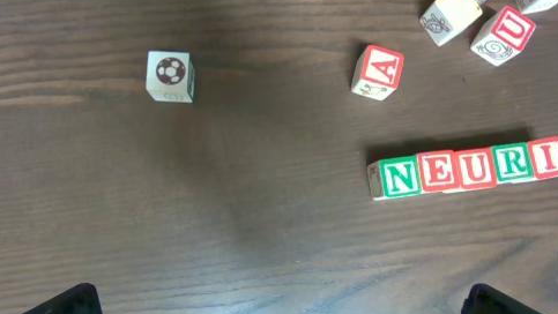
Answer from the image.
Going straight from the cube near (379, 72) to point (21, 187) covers 0.292 meters.
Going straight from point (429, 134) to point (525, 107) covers 0.095 meters.
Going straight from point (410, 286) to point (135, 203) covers 0.231 meters.
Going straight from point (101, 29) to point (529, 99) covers 0.378 meters.
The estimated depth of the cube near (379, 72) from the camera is 0.292 meters.
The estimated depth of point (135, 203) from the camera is 0.294 meters.
